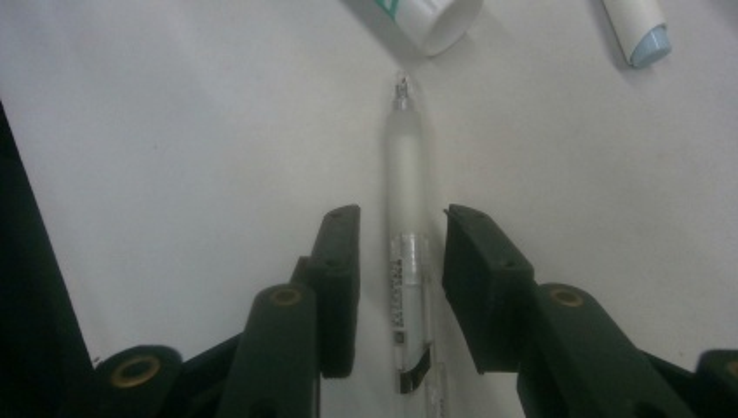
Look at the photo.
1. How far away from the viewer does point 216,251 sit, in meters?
That's 0.12 m.
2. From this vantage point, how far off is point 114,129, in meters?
0.14 m.
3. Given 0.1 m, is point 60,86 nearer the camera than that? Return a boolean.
False
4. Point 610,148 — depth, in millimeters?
Estimated at 121 mm.
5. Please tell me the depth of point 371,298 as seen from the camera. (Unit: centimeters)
Looks like 12 cm.
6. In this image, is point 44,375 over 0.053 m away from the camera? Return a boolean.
True
